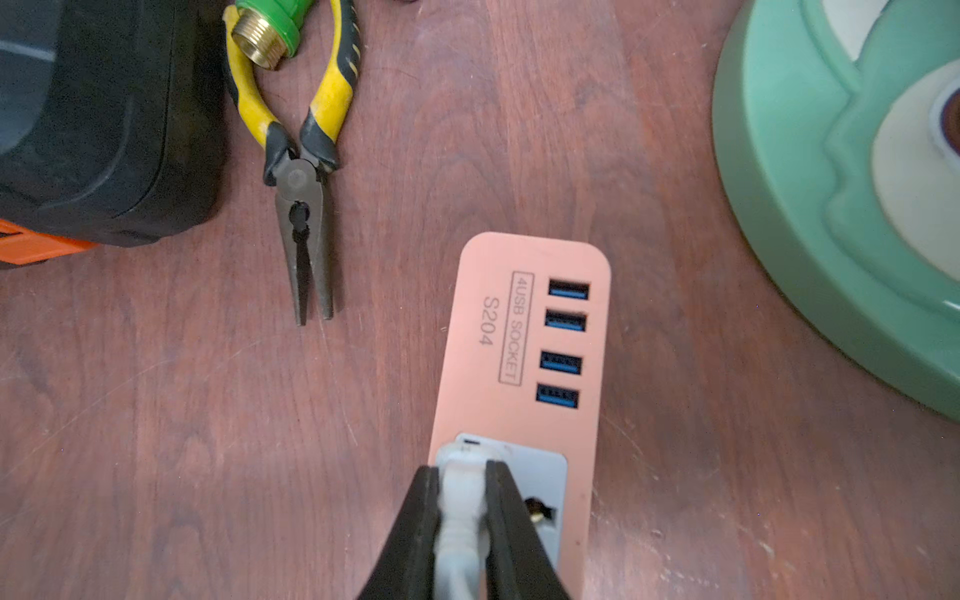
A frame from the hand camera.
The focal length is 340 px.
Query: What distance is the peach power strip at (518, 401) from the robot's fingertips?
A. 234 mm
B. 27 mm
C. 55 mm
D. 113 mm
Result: B
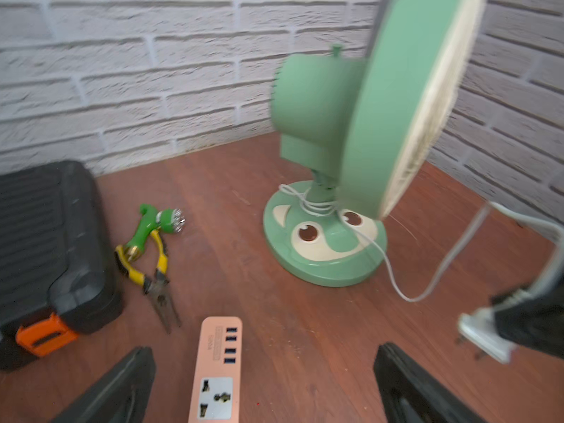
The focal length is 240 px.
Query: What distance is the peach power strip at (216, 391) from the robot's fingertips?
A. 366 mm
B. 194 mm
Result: B
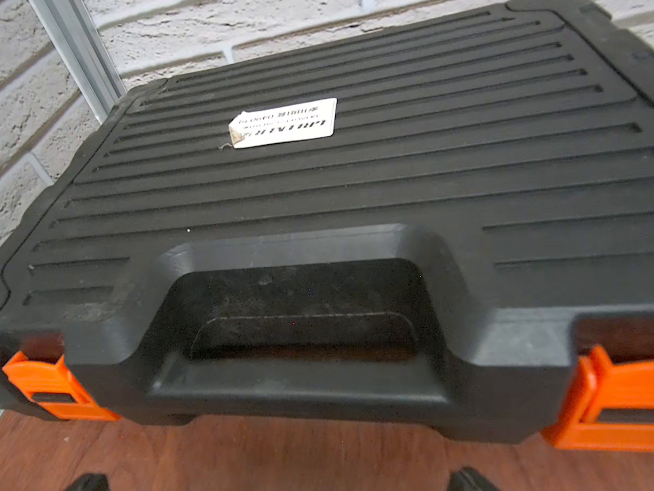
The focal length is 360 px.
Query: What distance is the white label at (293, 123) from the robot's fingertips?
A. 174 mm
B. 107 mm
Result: A
